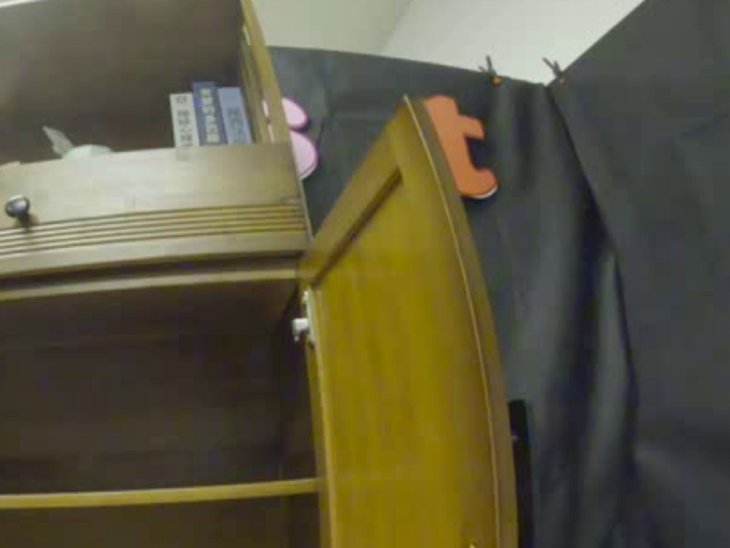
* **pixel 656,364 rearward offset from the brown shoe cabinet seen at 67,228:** 55.8 cm
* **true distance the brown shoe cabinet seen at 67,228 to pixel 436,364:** 42.1 cm
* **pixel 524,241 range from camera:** 124.9 cm
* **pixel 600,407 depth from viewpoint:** 111.4 cm
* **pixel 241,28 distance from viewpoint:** 96.0 cm
